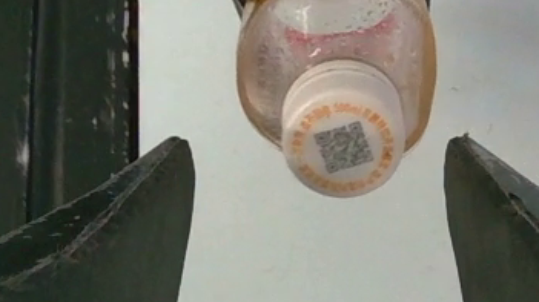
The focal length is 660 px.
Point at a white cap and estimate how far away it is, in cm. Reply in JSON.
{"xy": [344, 117], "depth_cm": 15.6}
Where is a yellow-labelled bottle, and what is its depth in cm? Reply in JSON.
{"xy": [335, 43], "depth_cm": 18.0}
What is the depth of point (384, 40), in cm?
18.3
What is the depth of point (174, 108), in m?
0.434
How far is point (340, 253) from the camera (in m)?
0.430
